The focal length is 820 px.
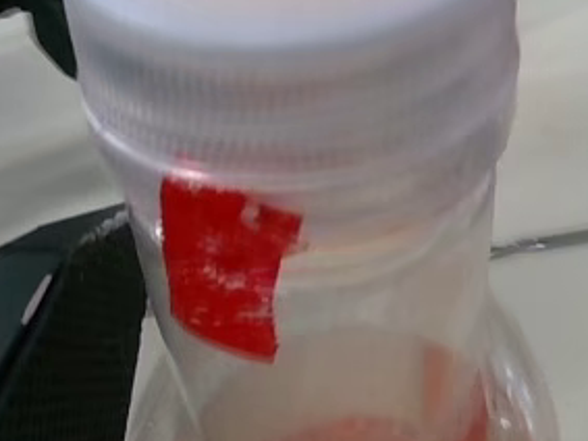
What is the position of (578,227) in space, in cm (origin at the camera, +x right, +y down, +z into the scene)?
(10.9, 0.3, 30.8)

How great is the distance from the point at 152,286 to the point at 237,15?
0.092 feet

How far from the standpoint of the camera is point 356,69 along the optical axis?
6.2cm

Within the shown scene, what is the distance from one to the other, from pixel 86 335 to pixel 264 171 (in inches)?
0.87

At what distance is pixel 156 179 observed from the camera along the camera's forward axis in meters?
0.07

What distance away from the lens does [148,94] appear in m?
0.07

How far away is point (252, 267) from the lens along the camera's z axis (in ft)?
0.24

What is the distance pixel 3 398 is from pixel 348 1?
0.04 meters

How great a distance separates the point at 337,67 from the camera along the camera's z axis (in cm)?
6.2

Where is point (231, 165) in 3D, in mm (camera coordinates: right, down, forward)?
(-5, -5, 69)

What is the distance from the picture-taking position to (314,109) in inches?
2.52

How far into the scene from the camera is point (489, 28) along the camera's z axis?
6.1cm

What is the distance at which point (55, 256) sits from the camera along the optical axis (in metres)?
0.07

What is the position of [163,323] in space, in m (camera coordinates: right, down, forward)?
(-0.013, 0.010, 0.082)

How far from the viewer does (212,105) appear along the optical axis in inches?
2.60
